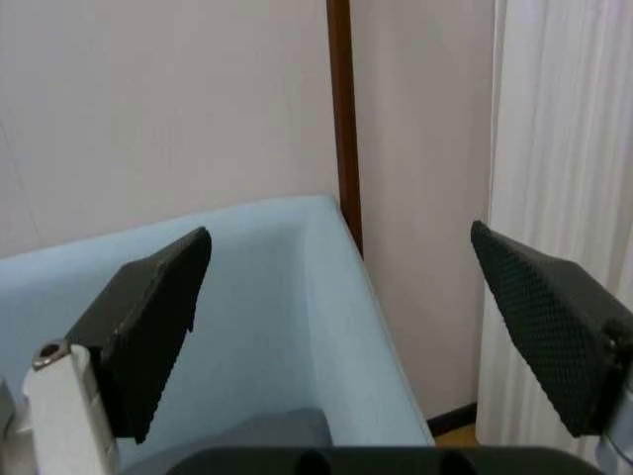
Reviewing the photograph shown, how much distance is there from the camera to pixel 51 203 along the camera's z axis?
0.668m

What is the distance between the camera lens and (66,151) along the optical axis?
0.661m

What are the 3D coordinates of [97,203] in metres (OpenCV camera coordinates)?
(-0.467, -0.058, 0.687)

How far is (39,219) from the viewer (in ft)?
2.191

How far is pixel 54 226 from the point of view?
2.219 feet

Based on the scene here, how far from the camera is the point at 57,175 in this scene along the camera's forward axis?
663 mm

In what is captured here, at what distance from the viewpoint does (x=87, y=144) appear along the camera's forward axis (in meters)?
0.666

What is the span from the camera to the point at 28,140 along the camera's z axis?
0.643 m

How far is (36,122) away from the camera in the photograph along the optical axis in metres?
0.642

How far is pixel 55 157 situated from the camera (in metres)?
0.658
